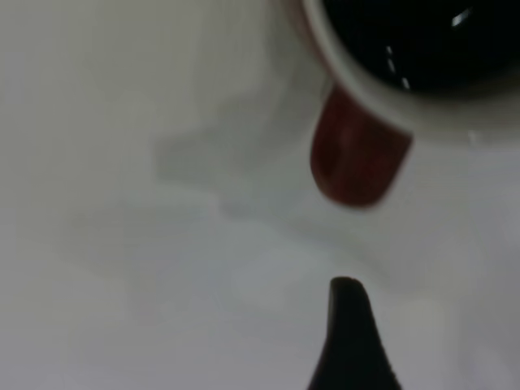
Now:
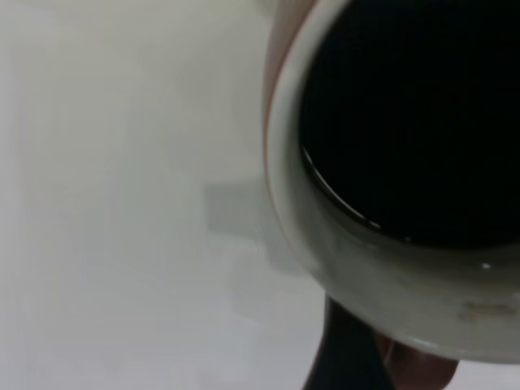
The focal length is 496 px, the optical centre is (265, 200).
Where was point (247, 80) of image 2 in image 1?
out of view
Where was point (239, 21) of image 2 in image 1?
out of view
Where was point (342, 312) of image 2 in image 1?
on the gripper
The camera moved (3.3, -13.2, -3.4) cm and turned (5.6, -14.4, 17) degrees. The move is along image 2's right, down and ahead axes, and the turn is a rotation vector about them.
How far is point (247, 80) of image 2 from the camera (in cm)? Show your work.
Match in image 1: out of view, so can't triangulate
Depth ≈ 18.6 cm
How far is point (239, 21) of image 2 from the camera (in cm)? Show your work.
Match in image 1: out of view, so can't triangulate
Depth ≈ 17.7 cm
